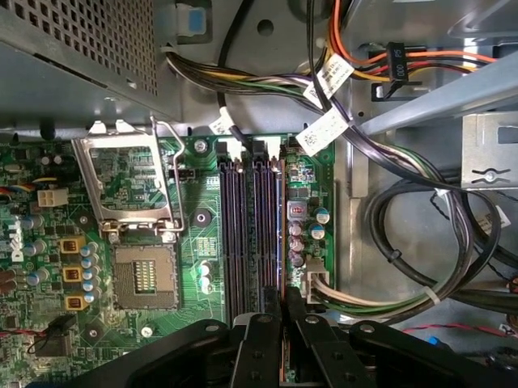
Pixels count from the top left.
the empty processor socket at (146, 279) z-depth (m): 0.20
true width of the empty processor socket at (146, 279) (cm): 4
